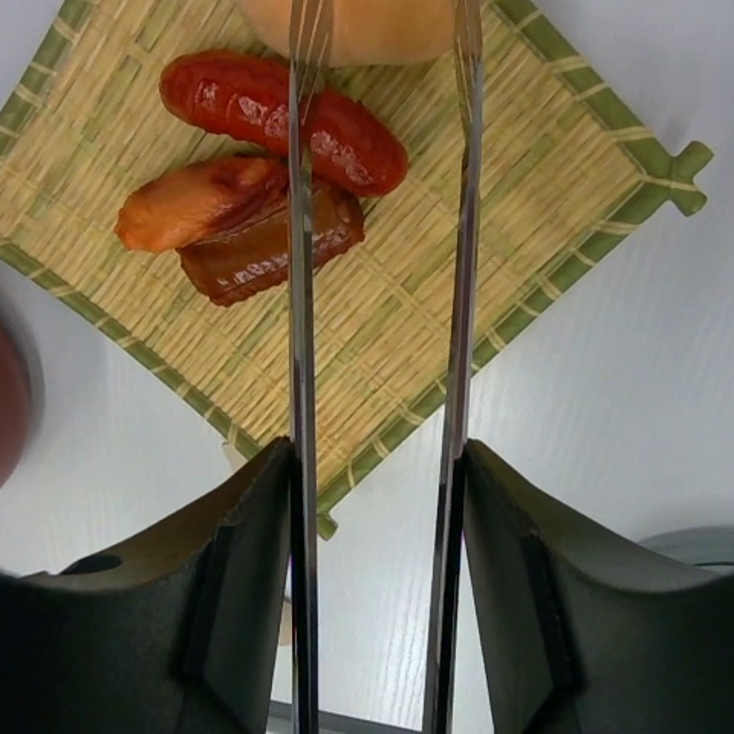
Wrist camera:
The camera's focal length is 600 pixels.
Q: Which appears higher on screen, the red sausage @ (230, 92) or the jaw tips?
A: The red sausage @ (230, 92) is higher in the shot.
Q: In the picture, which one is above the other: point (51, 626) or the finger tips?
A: The finger tips appear above point (51, 626) in the picture.
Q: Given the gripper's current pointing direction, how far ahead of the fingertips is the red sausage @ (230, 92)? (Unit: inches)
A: 5.0 in in the pointing direction.
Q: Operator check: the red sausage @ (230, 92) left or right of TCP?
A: Left!
